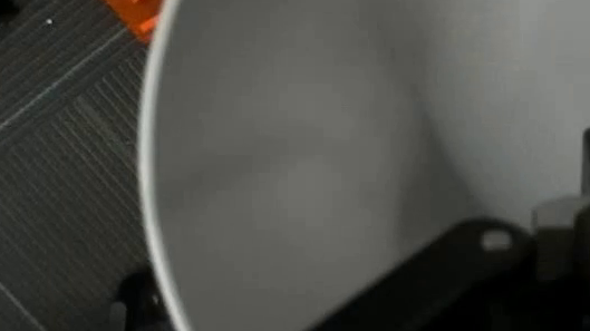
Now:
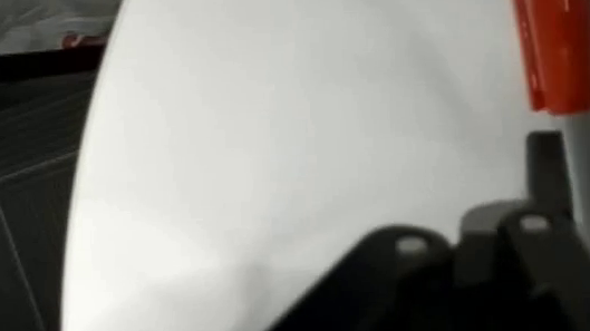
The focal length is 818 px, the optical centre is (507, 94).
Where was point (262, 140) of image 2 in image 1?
out of view
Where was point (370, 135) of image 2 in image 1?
out of view
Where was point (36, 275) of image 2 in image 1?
[8, 273]
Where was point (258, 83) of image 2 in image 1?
out of view
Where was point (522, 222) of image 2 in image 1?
on the gripper
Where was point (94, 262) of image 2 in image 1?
out of view
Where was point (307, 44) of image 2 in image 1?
out of view
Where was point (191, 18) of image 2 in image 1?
out of view
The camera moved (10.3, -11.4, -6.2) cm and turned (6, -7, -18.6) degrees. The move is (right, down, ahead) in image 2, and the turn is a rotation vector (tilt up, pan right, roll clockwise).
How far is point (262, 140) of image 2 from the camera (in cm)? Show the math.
In image 1: out of view, so can't triangulate
Depth: about 24.3 cm
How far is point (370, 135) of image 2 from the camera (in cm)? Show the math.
In image 1: out of view, so can't triangulate
Depth: about 23.5 cm
